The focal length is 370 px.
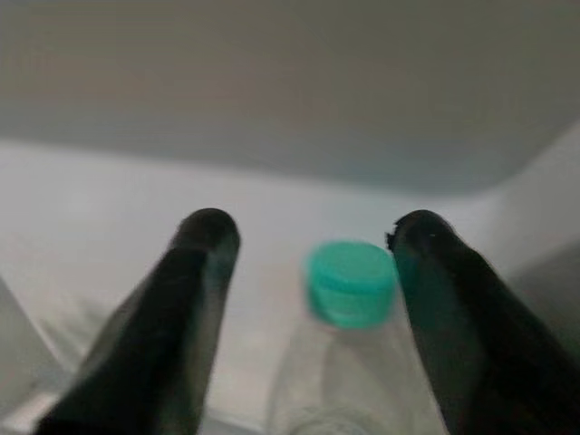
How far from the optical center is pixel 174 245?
0.083m

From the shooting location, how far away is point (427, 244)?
0.279ft

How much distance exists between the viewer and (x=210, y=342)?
7.6 centimetres

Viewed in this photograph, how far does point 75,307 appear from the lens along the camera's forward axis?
0.783 feet

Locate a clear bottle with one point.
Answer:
[340,381]

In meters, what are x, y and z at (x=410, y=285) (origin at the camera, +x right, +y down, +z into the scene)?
(0.030, 0.018, 0.091)

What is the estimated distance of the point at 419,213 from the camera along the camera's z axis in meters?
0.096

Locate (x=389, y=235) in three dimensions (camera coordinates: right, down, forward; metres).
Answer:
(0.030, 0.006, 0.112)

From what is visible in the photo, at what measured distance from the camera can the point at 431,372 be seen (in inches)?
3.09

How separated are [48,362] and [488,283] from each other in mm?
333

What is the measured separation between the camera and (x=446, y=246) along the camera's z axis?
8.0cm

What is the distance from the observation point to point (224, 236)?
3.65 inches
